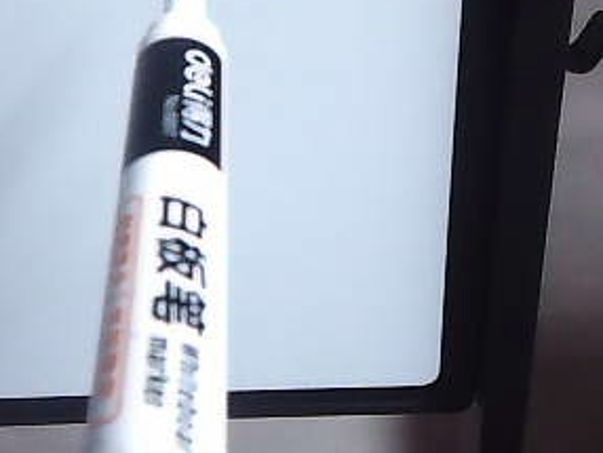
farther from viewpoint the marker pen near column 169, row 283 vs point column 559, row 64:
Point column 559, row 64.
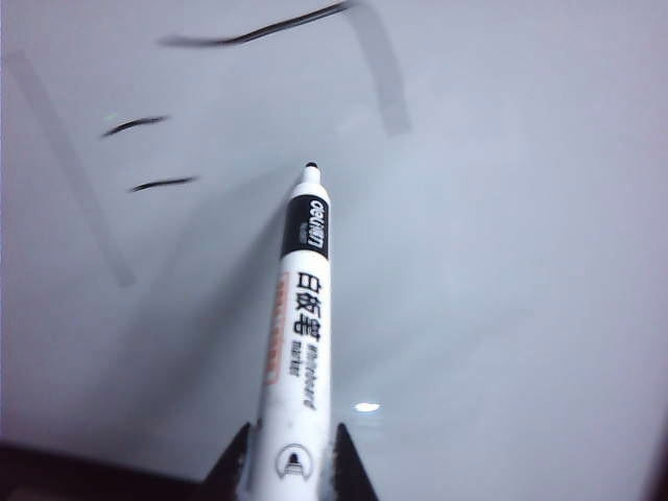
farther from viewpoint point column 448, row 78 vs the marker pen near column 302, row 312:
Point column 448, row 78.
